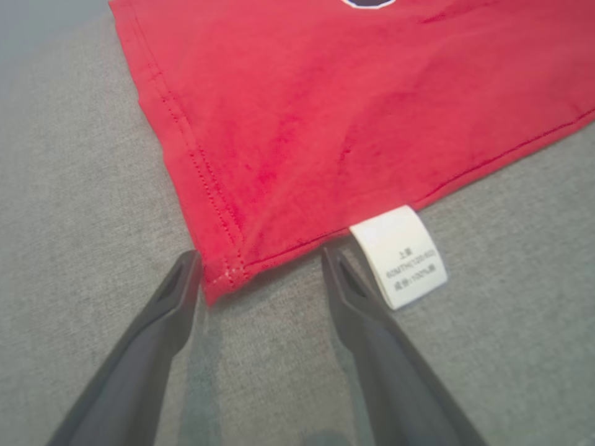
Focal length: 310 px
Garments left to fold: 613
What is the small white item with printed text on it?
It is a fabric label.
For my depth test, please say which of point (413, 222) and point (276, 126) is the farther object. Tell me briefly.
Looks like point (276, 126).
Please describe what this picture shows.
A red piece of fabric with stitched edges and a white tag lies on a grey surface, with two dark gripper fingers in front of it.
How far is it from the white care label at pixel (400, 257) over to point (413, 222)? Tell me briefly.
0.014 m or so.
Which is further into the scene, the white care label at pixel (400, 257) or point (437, 131)? Tell me briefly.
I'd go with point (437, 131).
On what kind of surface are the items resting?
A plain grey surface
Estimate depth: point (335, 74). Tell me briefly.
0.154 m, roughly.
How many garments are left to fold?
613 garments
